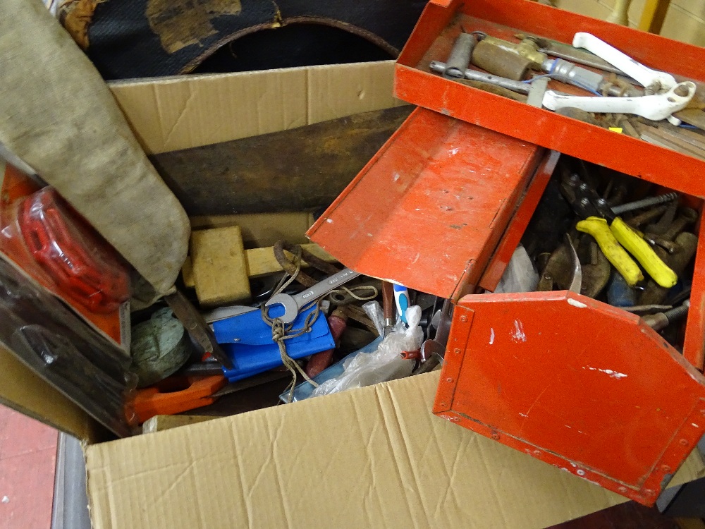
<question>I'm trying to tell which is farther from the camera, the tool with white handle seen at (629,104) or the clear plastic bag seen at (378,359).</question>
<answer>the clear plastic bag</answer>
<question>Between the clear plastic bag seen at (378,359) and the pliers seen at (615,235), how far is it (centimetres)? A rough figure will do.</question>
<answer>30 cm</answer>
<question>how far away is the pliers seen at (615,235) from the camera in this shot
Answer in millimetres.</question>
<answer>727 mm</answer>
